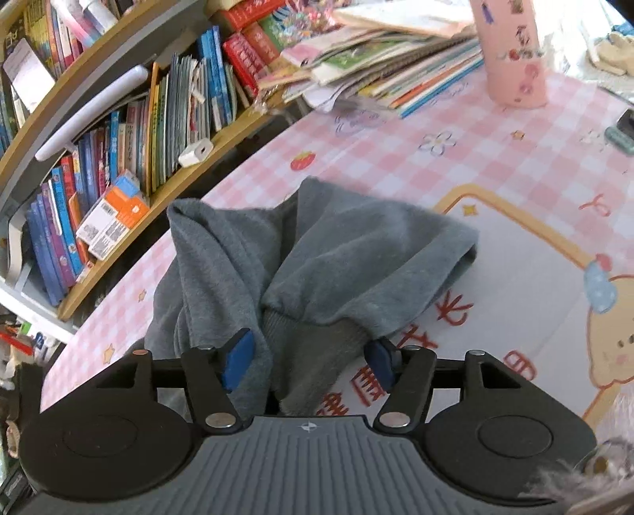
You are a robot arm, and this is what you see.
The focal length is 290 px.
| further back: the spot at pixel 183,34 or the spot at pixel 516,379 | spot at pixel 183,34 |
| camera-to-spot at pixel 221,282 distance (centimetres) | 16.9 |
| measured depth of the table located at 456,166 (centimetres) | 25.3 |
